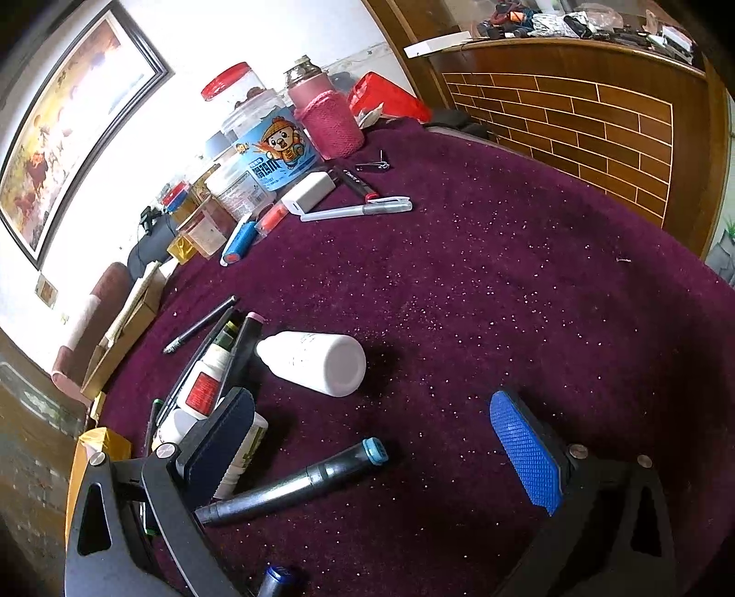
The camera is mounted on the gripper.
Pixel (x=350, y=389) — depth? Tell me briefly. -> Pixel (x=350, y=389) sits about 13.3 cm away.
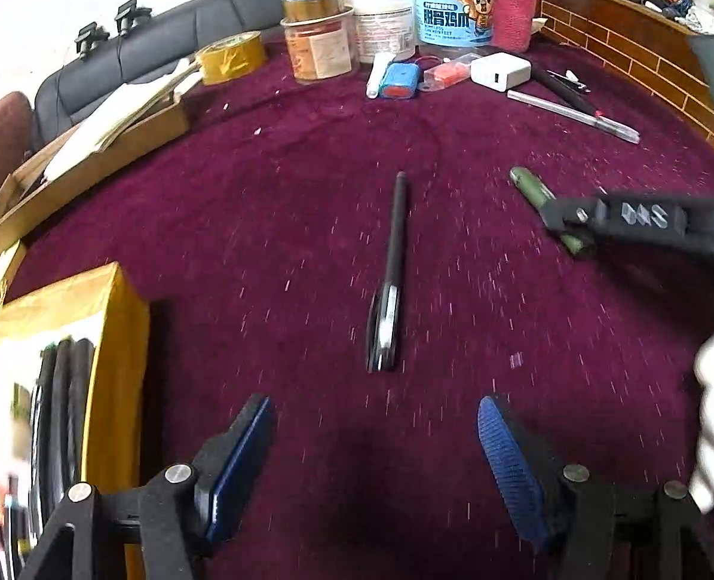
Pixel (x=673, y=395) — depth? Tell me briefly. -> Pixel (x=673, y=395) sits about 13.6 cm away.
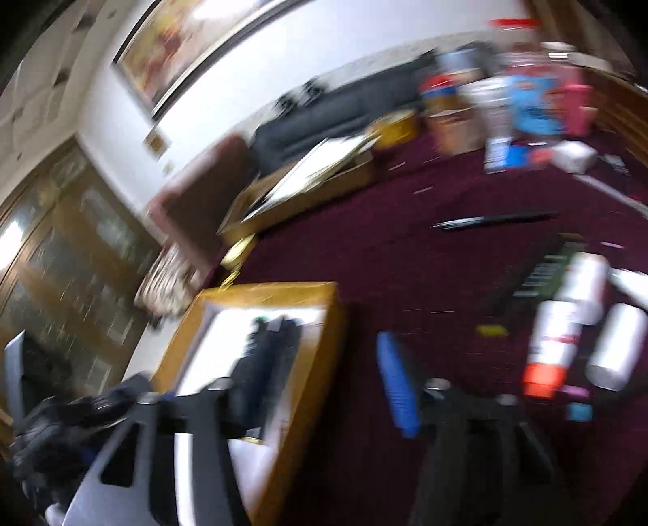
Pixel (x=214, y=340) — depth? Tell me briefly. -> Pixel (x=214, y=340) sits about 31.4 cm away.
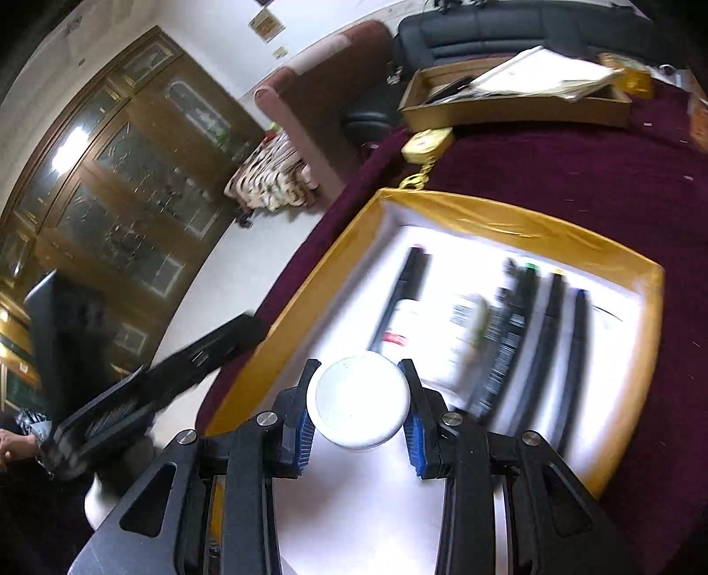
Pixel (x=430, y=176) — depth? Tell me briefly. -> Pixel (x=430, y=176) sits about 26.6 cm away.
